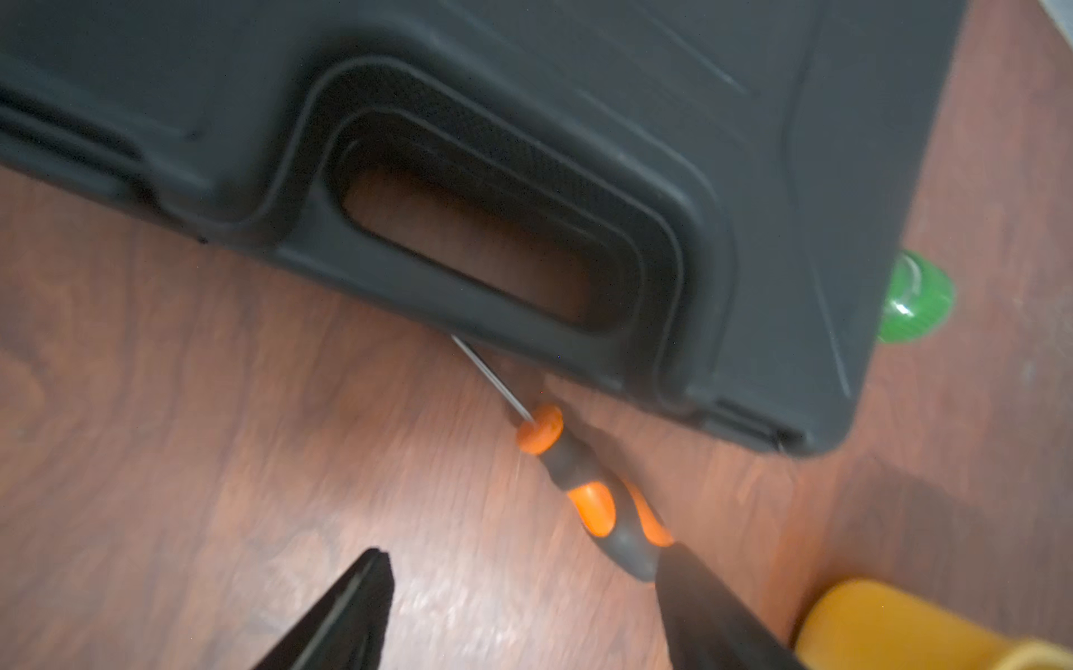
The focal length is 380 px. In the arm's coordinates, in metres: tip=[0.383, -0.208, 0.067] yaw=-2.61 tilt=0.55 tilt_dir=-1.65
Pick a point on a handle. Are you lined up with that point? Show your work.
Handle: at (586, 493)
Where the gripper would land: (483, 481)
Gap right in the image: about 0.034 m
Gap up in the image: about -0.001 m
Image right, in the arm's axes = (cos(yaw), sin(yaw)) = (cos(-2.61), sin(-2.61)) = (-0.862, -0.507)
Image up, in the arm's axes = (-sin(yaw), cos(yaw)) = (0.507, -0.862)
Move = gap right * image right + gap up * image up = 0.034 * (-0.862, -0.507) + (-0.001) * (0.507, -0.862) = (-0.030, -0.016) m
Goal = tip + move = (0.383, -0.208) + (-0.030, -0.016) = (0.353, -0.224) m
Distance to move = sqrt((-0.030)^2 + (-0.016)^2) = 0.034 m
Lined up (within 0.02 m)? 0.034 >= 0.02, so no
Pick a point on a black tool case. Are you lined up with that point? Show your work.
Black tool case: at (580, 116)
Where the gripper would land: (483, 481)
Gap right in the image: about 0.007 m
Gap up in the image: about 0.097 m
Image right, in the arm's axes = (cos(yaw), sin(yaw)) = (cos(-2.61), sin(-2.61)) = (-0.862, -0.507)
Image up, in the arm's axes = (-sin(yaw), cos(yaw)) = (0.507, -0.862)
Move = gap right * image right + gap up * image up = 0.007 * (-0.862, -0.507) + 0.097 * (0.507, -0.862) = (0.043, -0.087) m
Goal = tip + move = (0.383, -0.208) + (0.043, -0.087) = (0.426, -0.295) m
Distance to move = sqrt(0.043^2 + (-0.087)^2) = 0.097 m
Lined up (within 0.02 m)? 0.097 >= 0.02, so no
